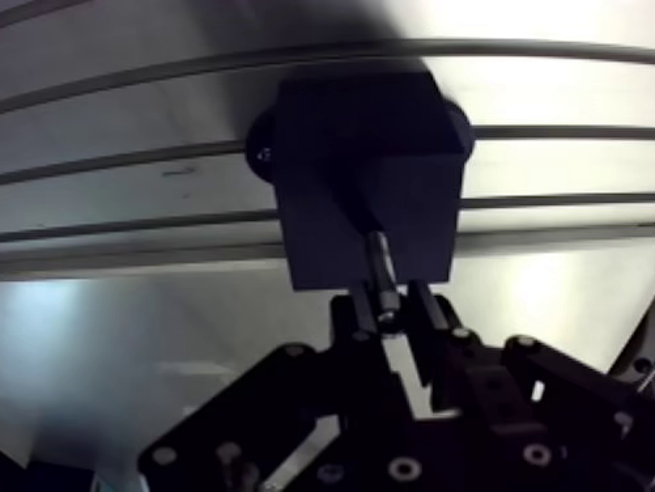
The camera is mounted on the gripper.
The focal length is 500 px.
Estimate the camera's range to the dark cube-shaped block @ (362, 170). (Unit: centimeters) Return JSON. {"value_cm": 18.9}
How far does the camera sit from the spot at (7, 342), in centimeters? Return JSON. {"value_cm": 38.6}
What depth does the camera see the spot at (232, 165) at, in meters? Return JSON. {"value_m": 0.270}
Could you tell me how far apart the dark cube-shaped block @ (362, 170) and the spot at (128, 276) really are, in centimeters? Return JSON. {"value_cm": 20.5}
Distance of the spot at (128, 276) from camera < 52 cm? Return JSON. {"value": true}
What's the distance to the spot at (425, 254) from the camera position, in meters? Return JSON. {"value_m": 0.219}
